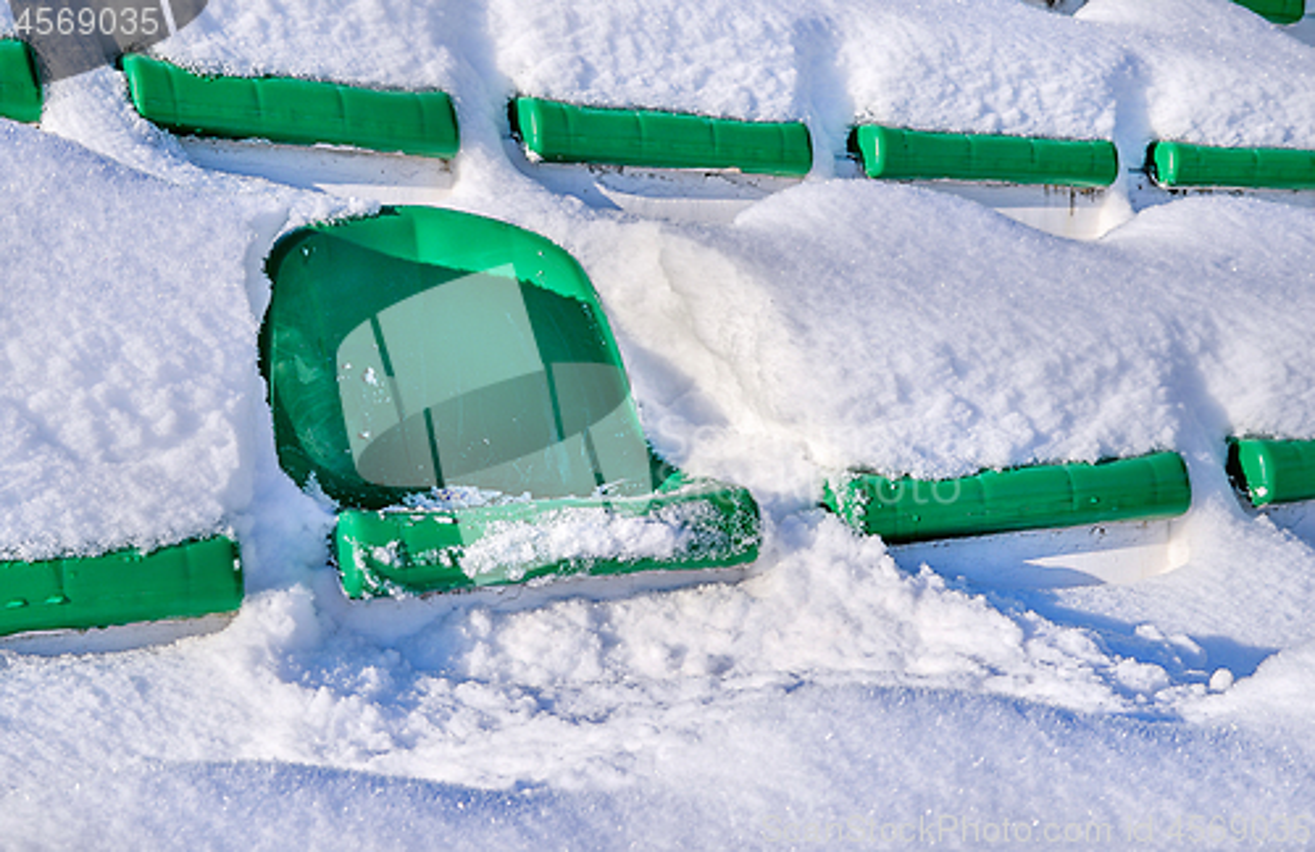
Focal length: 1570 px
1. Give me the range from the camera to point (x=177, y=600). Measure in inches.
roughly 52.1in
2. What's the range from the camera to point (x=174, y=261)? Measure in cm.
roughly 140.5cm
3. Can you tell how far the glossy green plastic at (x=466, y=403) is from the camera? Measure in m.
roughly 1.517m
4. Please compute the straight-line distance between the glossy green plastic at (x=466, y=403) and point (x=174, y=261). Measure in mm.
roughly 299mm
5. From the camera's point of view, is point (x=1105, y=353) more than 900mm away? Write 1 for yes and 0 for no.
1
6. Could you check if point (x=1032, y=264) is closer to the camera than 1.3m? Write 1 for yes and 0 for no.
0
